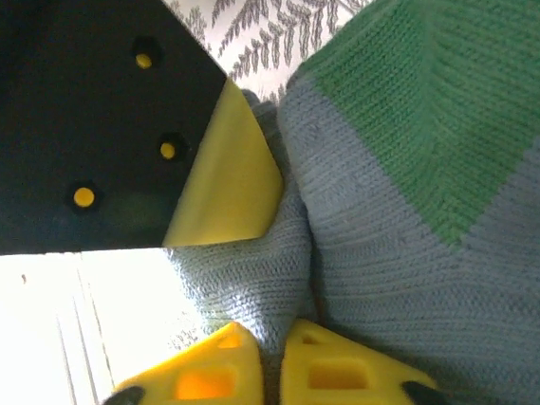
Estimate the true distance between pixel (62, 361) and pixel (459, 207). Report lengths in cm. 25 centimetres
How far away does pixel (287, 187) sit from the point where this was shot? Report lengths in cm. 9 centimetres
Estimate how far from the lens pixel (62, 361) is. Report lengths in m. 0.23 metres
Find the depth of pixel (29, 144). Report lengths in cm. 5 centimetres
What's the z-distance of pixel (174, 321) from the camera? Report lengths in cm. 15 centimetres
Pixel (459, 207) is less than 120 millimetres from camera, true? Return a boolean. true
